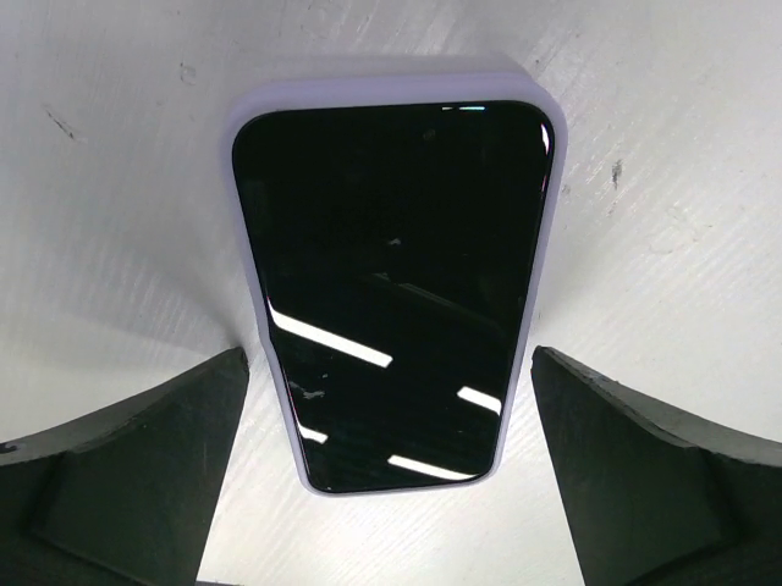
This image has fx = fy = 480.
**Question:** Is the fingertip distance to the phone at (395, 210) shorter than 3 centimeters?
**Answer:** No

